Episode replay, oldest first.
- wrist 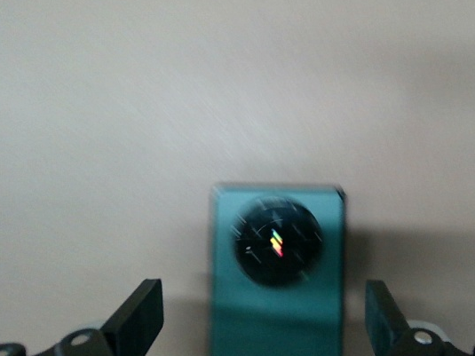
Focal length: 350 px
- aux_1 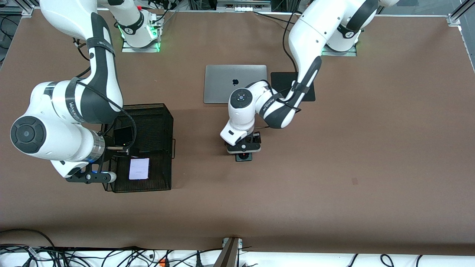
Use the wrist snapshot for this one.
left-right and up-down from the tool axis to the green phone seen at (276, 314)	right: 5 millimeters, then down: 21 millimeters
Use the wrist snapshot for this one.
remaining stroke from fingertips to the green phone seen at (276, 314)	13 millimeters
